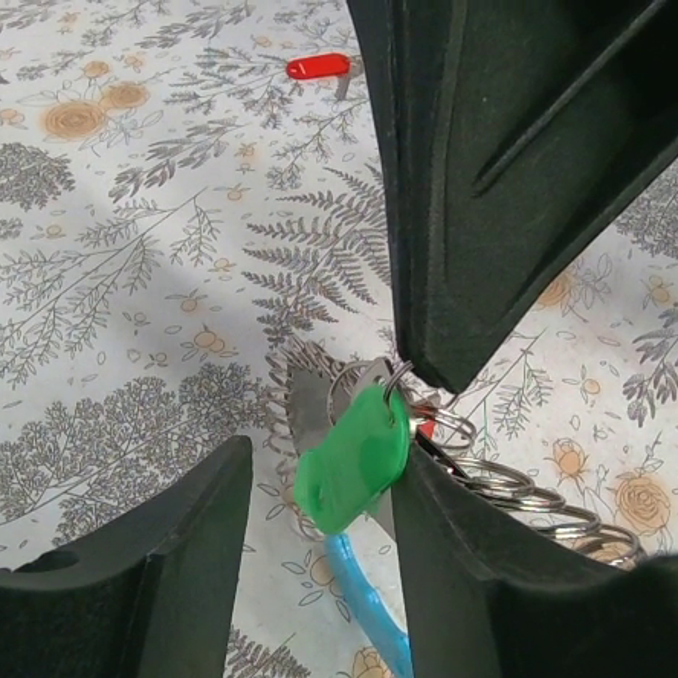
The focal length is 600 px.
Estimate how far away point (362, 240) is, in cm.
35.8
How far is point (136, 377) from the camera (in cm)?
29.6
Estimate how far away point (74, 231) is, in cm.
34.2
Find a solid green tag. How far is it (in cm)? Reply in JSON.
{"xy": [341, 477], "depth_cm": 14.3}
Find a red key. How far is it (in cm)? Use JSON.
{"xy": [327, 64], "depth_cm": 44.4}
